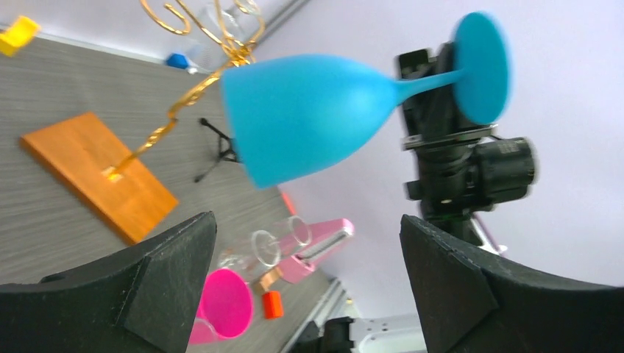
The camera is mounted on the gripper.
(1) how far the spot at pixel column 477, row 202 from the spot at pixel column 399, row 46
I need it in centimetres. Reply in plain English.
Solution: I get 55.3 centimetres.
(2) Please report the distance between the lens and the spot at pixel column 591, row 18. I need it in centimetres. Reply in plain English.
Solution: About 64.3 centimetres.
(3) How far into the scene is the spot at pixel column 522, row 251, counting from the camera? I need it in centimetres. Reply in plain English.
Solution: About 75.4 centimetres from the camera.
(4) Determine the additional camera distance of the spot at pixel column 240, row 285 over the spot at pixel column 477, row 202. I need it in centimetres. Reply in plain English.
Solution: 6.4 centimetres more distance.
(5) Camera-wise, the spot at pixel column 399, row 46 or the spot at pixel column 119, row 327, which is closer? Reply in plain English.
Solution: Pretty sure it's the spot at pixel column 119, row 327.
